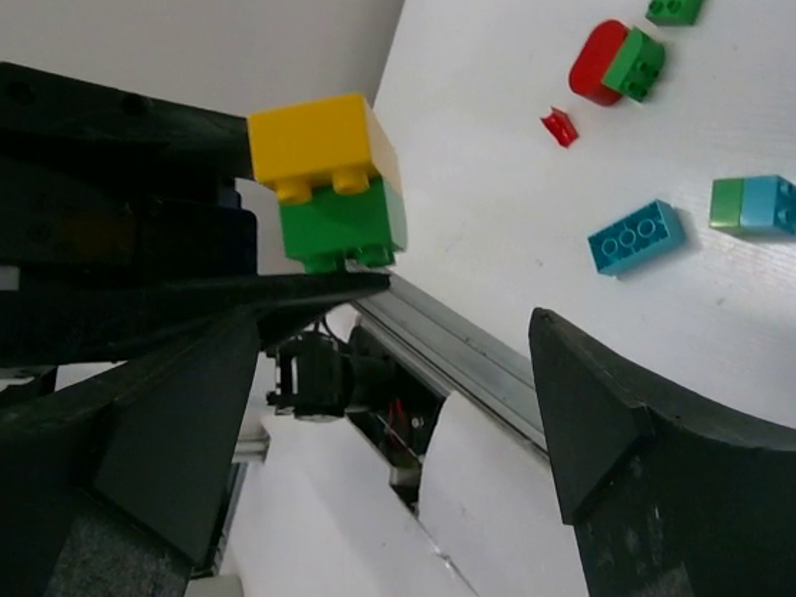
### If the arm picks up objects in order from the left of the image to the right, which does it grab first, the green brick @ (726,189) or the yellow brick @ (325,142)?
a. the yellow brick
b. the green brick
a

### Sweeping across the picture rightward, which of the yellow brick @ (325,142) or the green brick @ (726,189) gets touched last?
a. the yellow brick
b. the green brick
b

